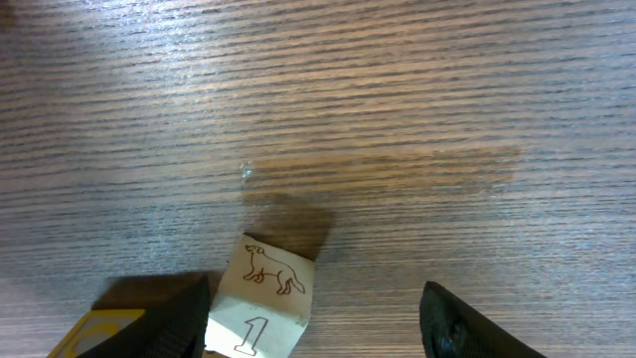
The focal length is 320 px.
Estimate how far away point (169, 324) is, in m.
0.07
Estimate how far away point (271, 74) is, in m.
0.10
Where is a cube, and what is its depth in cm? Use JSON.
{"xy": [261, 303], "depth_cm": 10.2}
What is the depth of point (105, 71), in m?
0.10
